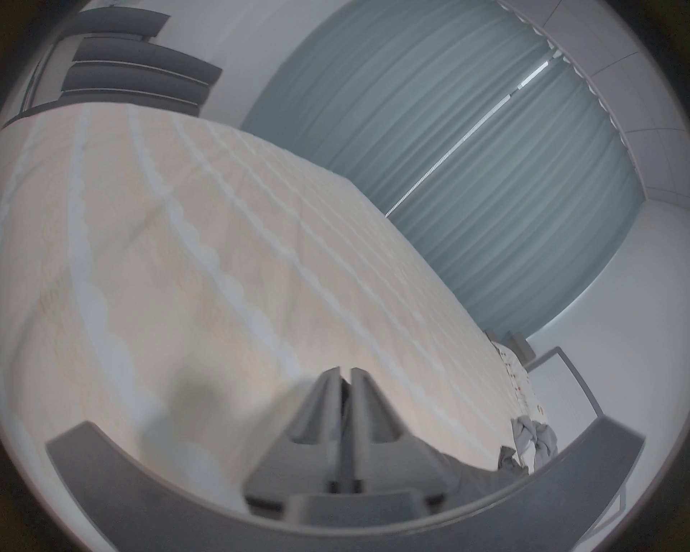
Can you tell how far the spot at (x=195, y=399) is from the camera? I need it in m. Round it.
About 0.06 meters from the camera.
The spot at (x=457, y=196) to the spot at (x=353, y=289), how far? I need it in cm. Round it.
Somewhere around 131 centimeters.
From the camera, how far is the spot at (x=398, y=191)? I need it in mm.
Roughly 1215 millimeters.
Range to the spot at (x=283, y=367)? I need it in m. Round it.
Around 0.11 meters.
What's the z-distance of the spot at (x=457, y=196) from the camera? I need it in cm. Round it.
Roughly 111 centimeters from the viewpoint.
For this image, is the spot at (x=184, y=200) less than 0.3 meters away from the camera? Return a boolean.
True
